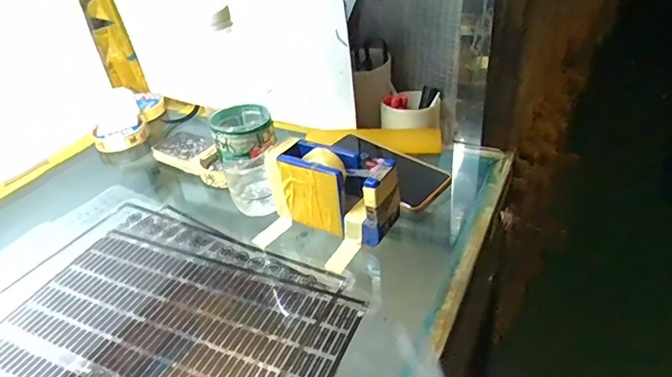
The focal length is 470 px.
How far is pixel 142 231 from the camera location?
54.0 cm

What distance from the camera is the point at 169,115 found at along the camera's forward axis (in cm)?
83.4

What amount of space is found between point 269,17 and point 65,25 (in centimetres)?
36.8

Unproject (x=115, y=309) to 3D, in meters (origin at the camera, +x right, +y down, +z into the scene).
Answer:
(-0.209, 0.115, 0.446)

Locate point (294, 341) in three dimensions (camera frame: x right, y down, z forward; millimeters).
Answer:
(-34, 128, 392)

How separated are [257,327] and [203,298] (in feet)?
0.23

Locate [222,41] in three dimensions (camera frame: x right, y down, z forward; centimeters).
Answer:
(-17.2, -22.5, 71.4)

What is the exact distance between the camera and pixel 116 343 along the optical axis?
412 millimetres

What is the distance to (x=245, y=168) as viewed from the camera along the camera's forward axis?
0.51m

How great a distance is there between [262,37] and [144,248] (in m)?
0.34

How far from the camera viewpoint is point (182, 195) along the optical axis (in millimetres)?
984

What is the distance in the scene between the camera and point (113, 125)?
744 millimetres

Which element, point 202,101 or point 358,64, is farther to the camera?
point 202,101

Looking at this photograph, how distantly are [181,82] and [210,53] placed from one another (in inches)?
4.19

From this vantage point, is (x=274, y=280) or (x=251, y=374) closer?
(x=251, y=374)

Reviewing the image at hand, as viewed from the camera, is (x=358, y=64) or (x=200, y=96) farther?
(x=200, y=96)

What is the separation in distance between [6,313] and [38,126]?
45.6cm

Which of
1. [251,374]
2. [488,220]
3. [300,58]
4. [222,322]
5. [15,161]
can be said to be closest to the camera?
[251,374]

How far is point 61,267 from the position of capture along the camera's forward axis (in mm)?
505

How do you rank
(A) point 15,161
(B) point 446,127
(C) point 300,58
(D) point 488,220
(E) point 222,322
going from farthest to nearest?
(A) point 15,161 → (B) point 446,127 → (C) point 300,58 → (D) point 488,220 → (E) point 222,322

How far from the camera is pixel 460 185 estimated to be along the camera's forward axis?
0.67 metres

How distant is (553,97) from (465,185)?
0.595ft

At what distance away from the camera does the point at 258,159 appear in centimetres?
50.3
